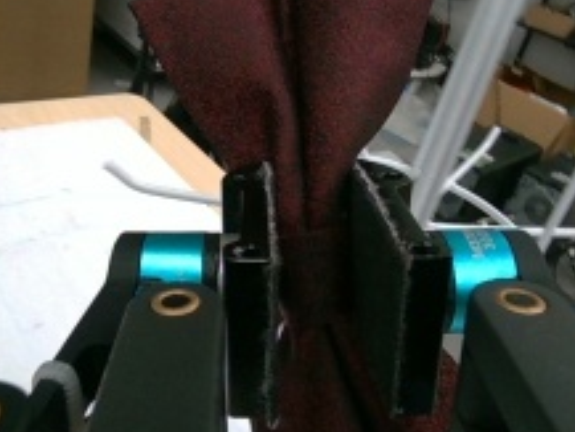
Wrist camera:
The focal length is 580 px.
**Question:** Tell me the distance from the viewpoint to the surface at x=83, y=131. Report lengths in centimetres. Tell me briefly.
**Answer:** Along the camera's viewing axis, the surface at x=83, y=131 is 62.1cm out.

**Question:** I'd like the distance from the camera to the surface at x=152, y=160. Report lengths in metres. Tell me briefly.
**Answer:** The range from the camera to the surface at x=152, y=160 is 0.602m.

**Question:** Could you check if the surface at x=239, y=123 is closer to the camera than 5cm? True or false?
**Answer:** false

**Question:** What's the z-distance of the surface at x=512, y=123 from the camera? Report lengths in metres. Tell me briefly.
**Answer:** Measured from the camera, the surface at x=512, y=123 is 2.393m away.

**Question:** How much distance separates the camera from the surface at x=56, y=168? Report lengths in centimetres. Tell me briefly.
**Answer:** Seen from the camera, the surface at x=56, y=168 lies at a depth of 54.8cm.

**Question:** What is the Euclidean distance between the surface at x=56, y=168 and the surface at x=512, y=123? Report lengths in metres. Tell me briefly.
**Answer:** Between the surface at x=56, y=168 and the surface at x=512, y=123, the distance is 2.194m.

